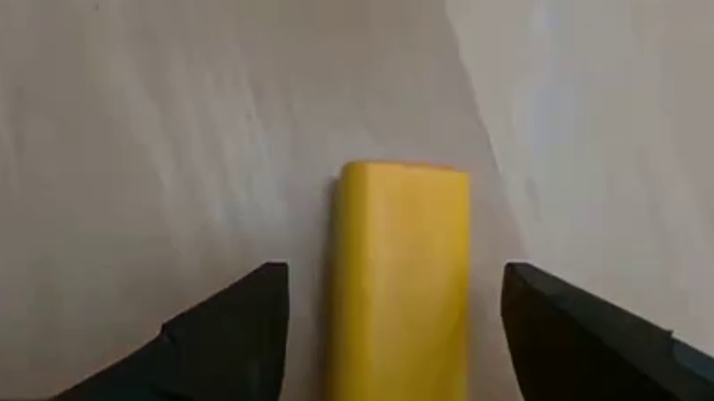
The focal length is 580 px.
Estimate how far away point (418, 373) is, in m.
0.10
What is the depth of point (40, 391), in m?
0.10
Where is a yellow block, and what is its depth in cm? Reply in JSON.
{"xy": [398, 383], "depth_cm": 9.9}
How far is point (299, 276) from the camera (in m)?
0.11
